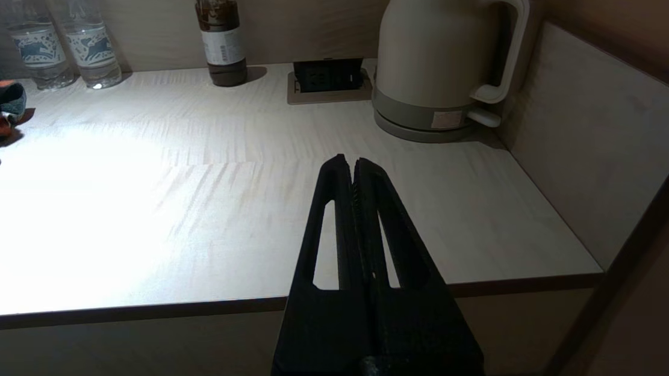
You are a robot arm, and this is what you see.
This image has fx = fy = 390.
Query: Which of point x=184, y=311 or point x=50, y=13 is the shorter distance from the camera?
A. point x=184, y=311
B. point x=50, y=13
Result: A.
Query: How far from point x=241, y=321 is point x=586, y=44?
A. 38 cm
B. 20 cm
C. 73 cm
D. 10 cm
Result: A.
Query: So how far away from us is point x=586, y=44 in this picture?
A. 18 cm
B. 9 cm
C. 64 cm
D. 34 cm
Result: D.
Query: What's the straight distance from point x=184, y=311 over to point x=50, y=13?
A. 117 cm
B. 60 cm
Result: B.
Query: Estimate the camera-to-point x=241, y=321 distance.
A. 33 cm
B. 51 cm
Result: A.
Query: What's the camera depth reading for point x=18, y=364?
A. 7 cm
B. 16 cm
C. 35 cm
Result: C.
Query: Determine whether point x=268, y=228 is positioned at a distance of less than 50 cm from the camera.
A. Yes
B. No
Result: A.
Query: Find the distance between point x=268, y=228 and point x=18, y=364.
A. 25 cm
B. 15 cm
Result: A.
